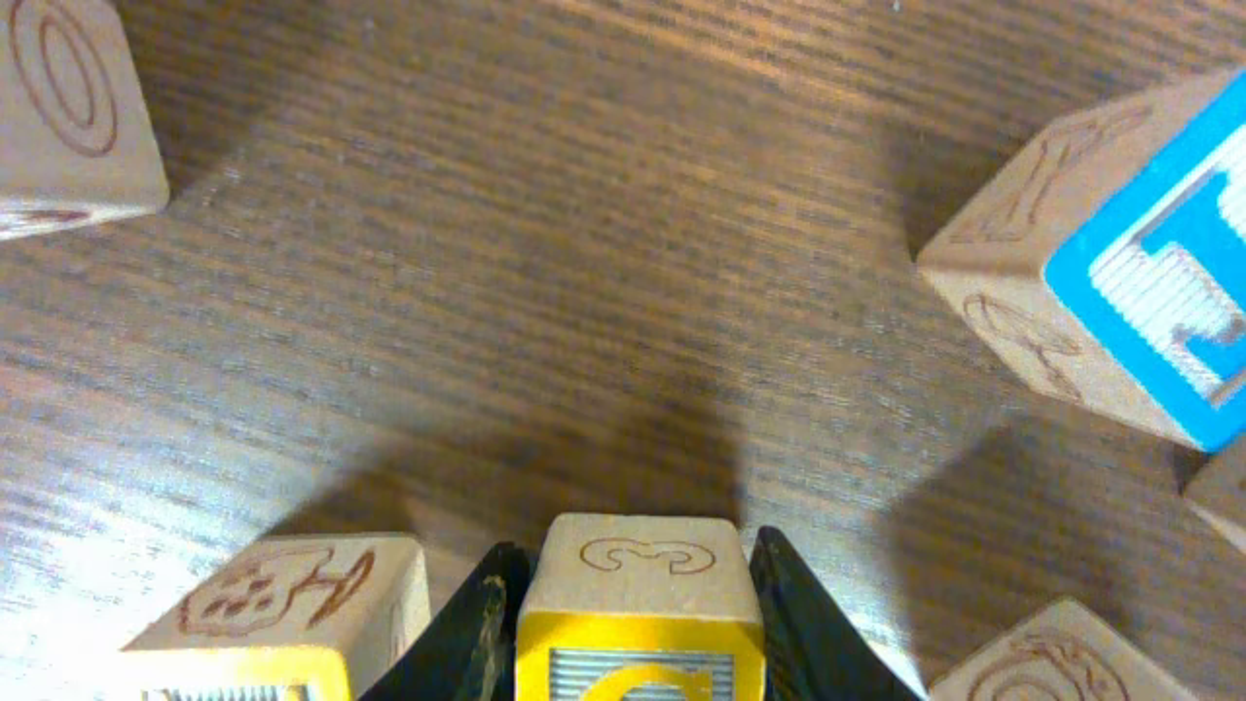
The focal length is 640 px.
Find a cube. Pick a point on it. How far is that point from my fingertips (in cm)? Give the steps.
Where the fingertips would meet: pixel (617, 575), depth ≈ 9.5 cm
Cube: pixel (643, 612), depth ≈ 7.5 cm
Forward = object depth - fingertip depth = 7.5 - 9.5 = -2.0 cm
Right of the fingertips ≈ 0.3 cm
Down from the fingertips ≈ -0.3 cm
Straight-line distance = √(forward² + right² + down²) = √((-2.0)² + 0.3² + (-0.3)²) = 2.0 cm
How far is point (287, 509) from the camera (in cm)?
10.6
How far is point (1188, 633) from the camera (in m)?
0.11
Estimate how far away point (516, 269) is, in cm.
9.9
